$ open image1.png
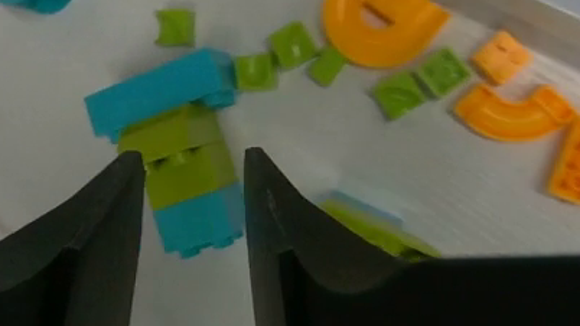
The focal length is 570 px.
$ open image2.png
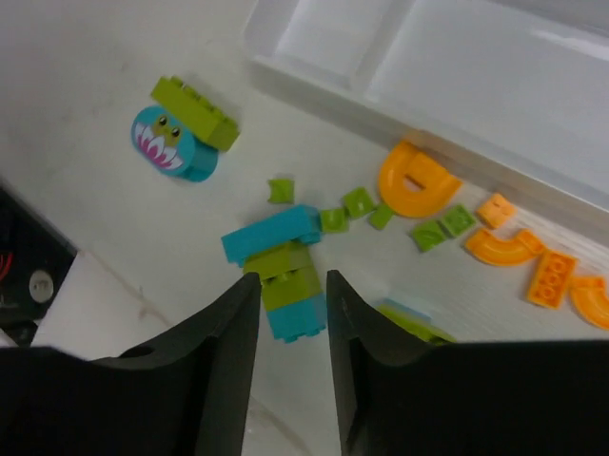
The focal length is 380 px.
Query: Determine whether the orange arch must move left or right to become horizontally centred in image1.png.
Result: left
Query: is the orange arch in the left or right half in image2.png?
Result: right
